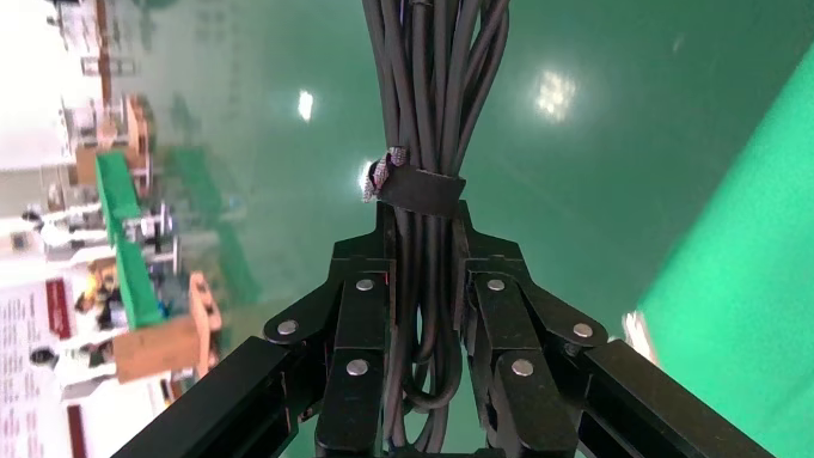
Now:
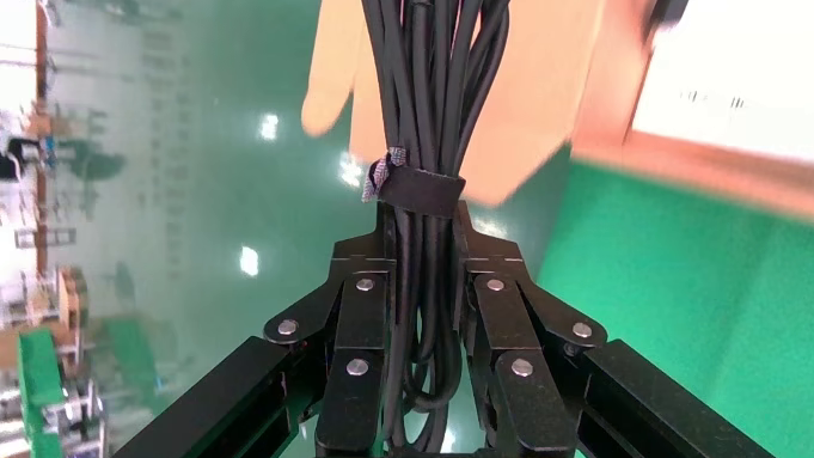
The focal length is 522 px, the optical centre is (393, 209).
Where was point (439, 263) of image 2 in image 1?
moved
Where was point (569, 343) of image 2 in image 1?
on the gripper
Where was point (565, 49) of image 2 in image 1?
out of view
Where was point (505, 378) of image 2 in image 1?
on the gripper
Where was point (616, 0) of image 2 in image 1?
out of view
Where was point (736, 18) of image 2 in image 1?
out of view
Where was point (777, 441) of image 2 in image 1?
out of view
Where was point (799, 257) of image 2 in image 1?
out of view
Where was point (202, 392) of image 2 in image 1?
on the gripper
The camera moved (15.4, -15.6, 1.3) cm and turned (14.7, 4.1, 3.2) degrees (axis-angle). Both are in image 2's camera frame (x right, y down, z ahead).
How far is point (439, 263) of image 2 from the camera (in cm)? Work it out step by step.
Same point in image 1: it moved, so can't triangulate
Depth by eye ≈ 14.7 cm
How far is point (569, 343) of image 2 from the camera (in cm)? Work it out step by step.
Same point in image 1: it moves with the camera, so can't triangulate
Depth by eye ≈ 10.6 cm
